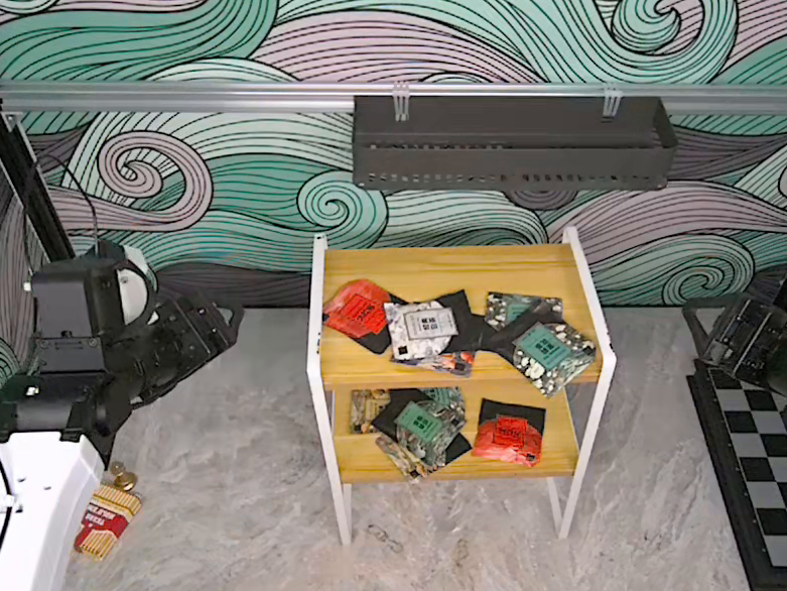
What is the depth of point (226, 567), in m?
0.943
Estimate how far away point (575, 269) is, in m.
0.781
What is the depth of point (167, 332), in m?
0.671
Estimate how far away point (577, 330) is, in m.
0.736
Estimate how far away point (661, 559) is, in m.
0.951
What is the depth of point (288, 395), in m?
1.127
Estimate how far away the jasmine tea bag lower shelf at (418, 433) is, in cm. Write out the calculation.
Endpoints: (369, 435), (468, 431)
True span ~ 11.9 cm
Apparent span = sqrt((468 - 369)**2 + (435 - 431)**2) = 99 px
Focal length ~ 730 px
Depth = focal length * true span / apparent span = 730 * 11.9 / 99 = 87.7 cm
